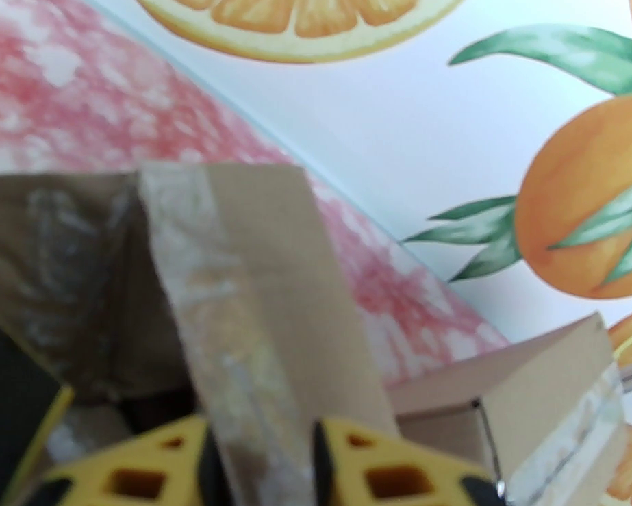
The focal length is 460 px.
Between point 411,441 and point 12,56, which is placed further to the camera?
point 12,56

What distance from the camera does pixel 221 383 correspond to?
109 millimetres

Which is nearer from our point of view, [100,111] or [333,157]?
[100,111]

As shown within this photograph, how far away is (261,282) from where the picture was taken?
0.129 m

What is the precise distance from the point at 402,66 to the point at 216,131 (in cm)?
16.8

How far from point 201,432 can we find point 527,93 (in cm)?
36.3

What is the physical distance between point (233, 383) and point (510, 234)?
40.5cm

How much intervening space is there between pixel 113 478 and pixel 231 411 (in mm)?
44

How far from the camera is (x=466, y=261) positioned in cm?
48.9

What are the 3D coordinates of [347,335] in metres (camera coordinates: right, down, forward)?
(0.010, 0.025, 0.138)

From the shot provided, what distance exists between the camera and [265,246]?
13.5 centimetres

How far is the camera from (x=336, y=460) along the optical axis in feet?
0.243

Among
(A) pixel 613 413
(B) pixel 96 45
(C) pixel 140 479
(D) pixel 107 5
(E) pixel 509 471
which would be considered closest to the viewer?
(C) pixel 140 479

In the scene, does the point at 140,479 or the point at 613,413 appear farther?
the point at 613,413

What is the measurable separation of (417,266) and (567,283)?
191 mm

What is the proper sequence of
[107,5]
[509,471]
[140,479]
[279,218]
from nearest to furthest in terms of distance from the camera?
[140,479], [279,218], [509,471], [107,5]

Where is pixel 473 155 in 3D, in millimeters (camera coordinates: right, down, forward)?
(146, -86, 394)

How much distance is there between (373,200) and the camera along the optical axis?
46.6cm

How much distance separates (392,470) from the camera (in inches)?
2.93

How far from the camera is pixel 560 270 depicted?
0.457m

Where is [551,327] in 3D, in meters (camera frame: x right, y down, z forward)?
(0.309, 0.102, 0.526)

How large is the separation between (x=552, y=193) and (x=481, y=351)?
7.64 inches

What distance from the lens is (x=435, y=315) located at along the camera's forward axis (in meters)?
0.455
